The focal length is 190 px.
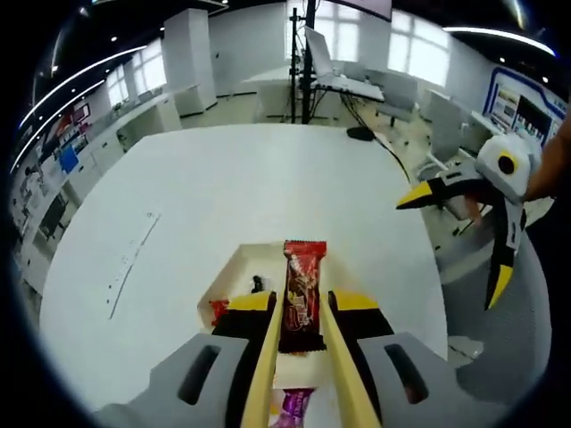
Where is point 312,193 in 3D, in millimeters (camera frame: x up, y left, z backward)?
(37, -27, -385)

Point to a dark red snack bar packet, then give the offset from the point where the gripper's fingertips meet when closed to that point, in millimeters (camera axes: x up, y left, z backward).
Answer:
(304,267), offset (11, -6, -4)

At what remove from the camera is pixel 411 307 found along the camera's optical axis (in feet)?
0.720

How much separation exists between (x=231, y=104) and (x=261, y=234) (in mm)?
4129

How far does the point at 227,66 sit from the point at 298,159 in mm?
4553

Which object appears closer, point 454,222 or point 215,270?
point 215,270

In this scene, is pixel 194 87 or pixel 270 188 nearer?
pixel 270 188

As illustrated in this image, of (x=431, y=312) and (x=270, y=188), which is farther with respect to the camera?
(x=270, y=188)

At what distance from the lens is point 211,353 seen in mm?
51

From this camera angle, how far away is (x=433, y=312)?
0.207 meters

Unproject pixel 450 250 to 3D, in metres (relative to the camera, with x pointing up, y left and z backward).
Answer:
(-0.071, -0.274, -0.257)

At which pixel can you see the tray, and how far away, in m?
(227, 272), 0.240 m

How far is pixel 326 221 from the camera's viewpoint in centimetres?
33.4

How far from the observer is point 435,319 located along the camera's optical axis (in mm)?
198

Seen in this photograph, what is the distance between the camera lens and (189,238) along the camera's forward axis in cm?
30.5

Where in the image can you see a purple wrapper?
[294, 406]

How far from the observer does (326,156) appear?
1.586 feet

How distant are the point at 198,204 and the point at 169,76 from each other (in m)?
4.565

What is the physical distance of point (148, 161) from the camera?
1.694ft

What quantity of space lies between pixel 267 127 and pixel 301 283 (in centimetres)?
61.6
